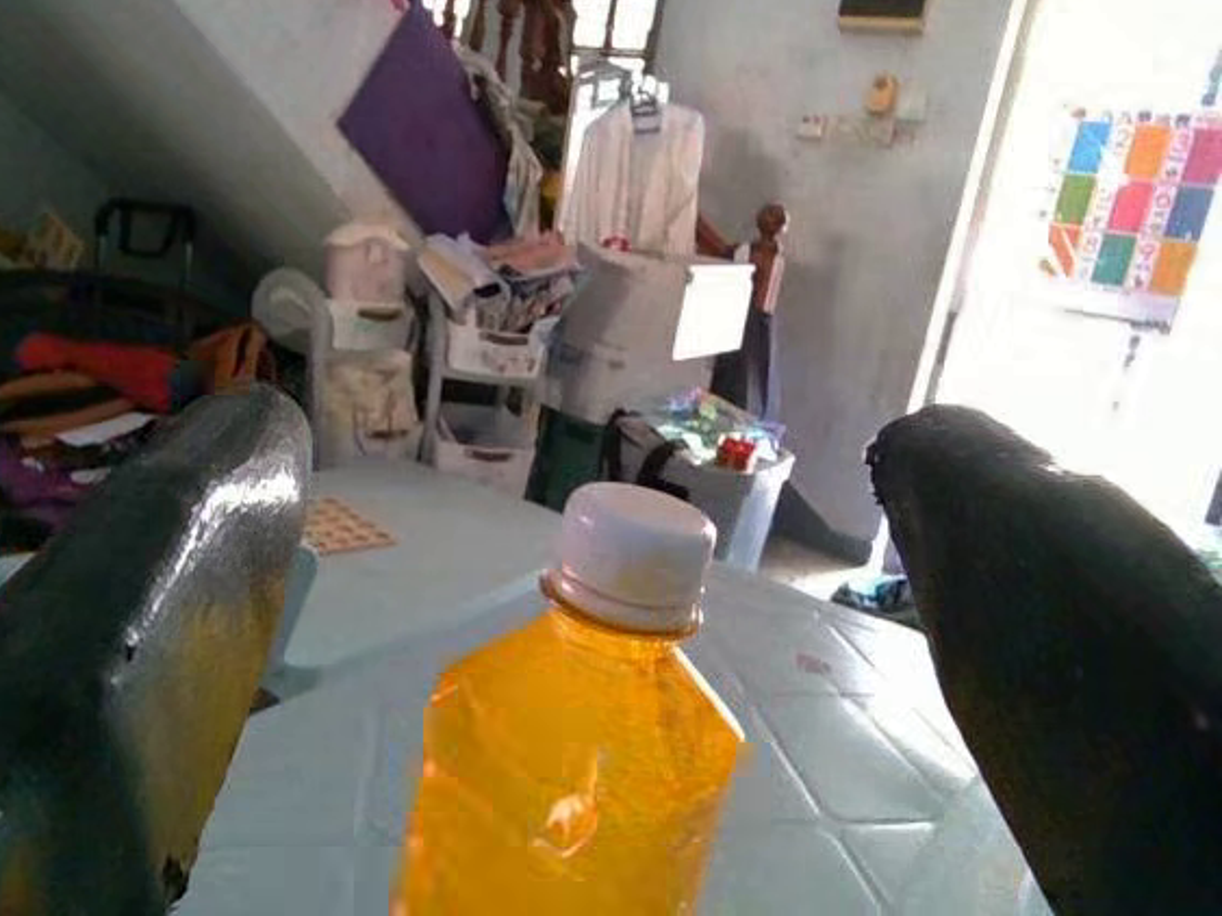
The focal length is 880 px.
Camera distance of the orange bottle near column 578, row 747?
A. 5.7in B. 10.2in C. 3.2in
A.

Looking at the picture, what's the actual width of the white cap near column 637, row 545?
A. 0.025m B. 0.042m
A.

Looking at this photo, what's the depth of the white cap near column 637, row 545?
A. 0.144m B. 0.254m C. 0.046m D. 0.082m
A.

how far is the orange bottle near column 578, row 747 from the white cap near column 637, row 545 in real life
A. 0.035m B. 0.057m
A.

